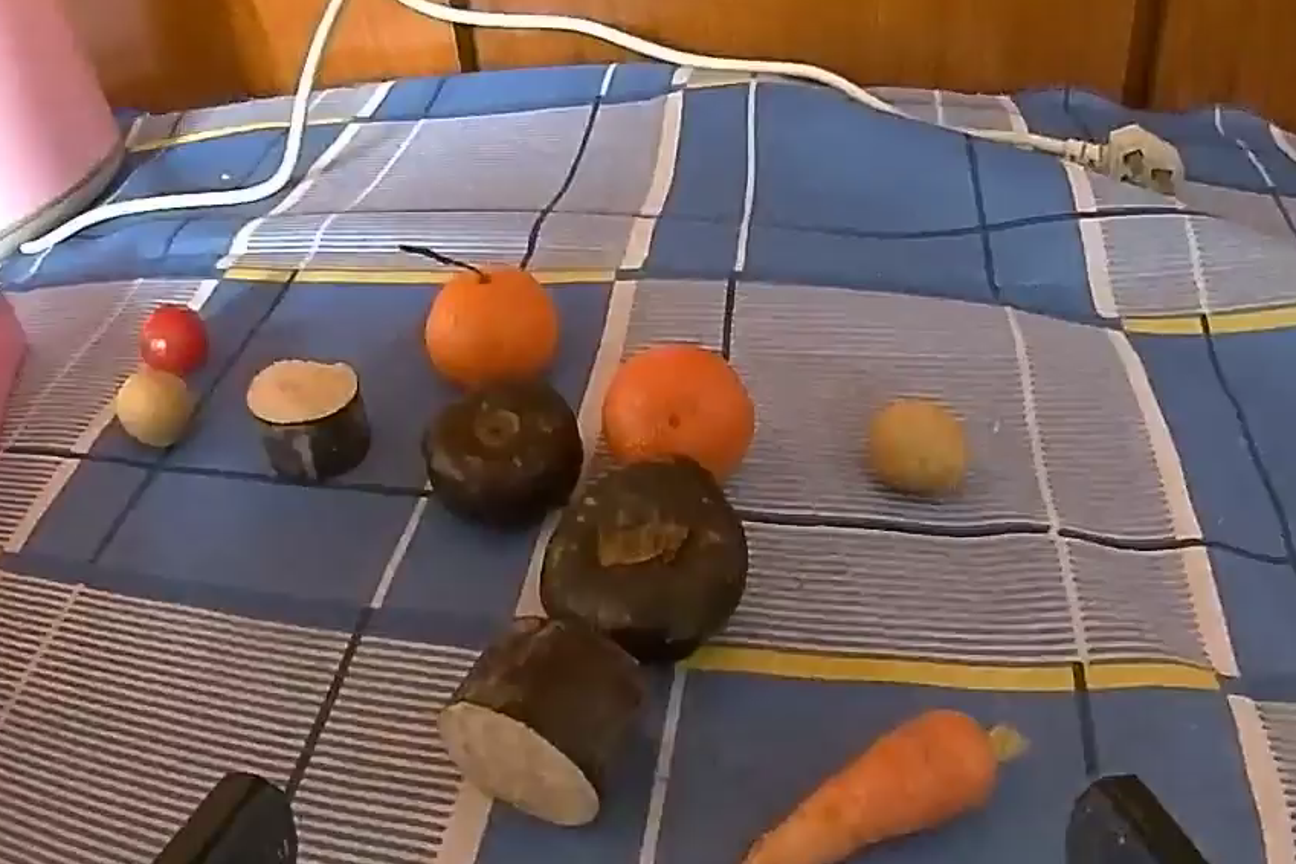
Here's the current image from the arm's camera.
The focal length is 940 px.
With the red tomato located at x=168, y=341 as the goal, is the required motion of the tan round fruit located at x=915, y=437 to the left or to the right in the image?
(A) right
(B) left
B
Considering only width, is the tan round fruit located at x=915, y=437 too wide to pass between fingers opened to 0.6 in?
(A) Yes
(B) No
A
